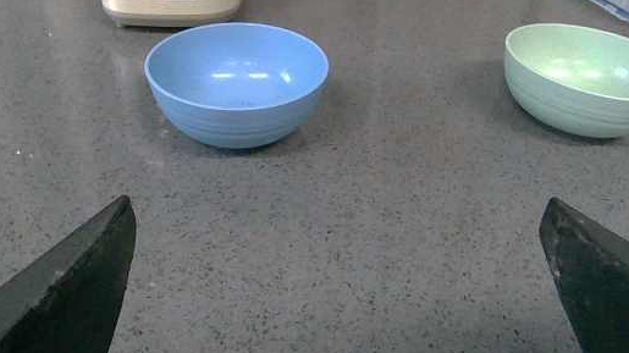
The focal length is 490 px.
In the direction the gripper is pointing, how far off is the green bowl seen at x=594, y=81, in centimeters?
around 31.6cm

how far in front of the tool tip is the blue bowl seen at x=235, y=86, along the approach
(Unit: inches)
around 11.7in

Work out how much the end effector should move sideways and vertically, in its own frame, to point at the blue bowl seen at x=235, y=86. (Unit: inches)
2.1in to the left, then 4.8in down

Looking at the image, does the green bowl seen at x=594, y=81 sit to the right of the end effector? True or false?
true

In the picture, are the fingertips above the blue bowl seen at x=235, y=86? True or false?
false

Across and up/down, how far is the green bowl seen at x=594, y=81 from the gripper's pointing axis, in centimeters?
27.0cm to the right, then 12.6cm down

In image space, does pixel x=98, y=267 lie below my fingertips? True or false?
true

